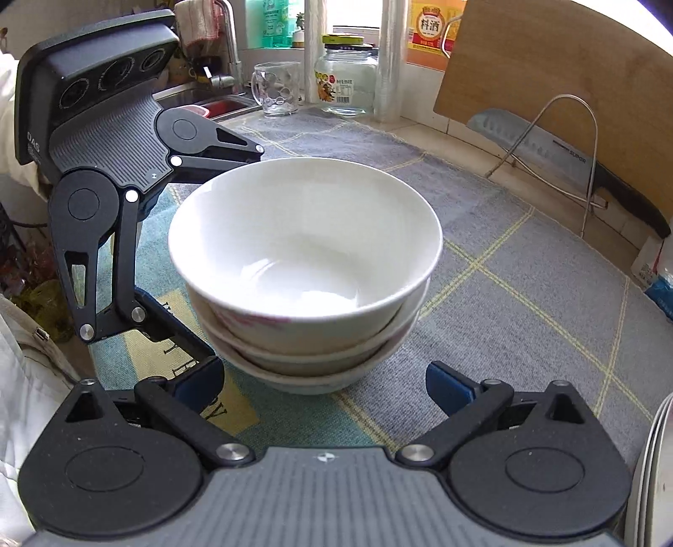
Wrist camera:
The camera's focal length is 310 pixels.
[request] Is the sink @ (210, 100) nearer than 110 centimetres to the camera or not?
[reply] yes
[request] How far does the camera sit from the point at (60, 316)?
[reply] 121.1 centimetres
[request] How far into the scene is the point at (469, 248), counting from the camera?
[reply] 24.8 centimetres
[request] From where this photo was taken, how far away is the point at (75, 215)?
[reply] 11.3 centimetres
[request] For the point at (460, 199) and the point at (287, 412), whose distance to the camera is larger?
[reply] the point at (460, 199)
